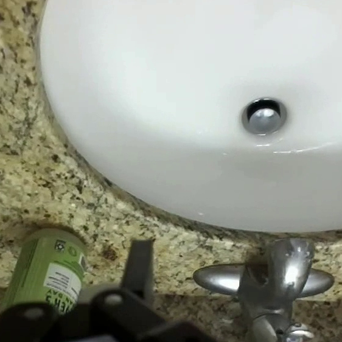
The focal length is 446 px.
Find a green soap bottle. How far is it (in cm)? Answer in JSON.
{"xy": [55, 268], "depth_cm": 43.2}
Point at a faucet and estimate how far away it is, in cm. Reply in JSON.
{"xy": [286, 271], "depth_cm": 38.6}
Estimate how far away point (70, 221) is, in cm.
46.1
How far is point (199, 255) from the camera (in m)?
0.493
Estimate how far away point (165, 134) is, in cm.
39.7
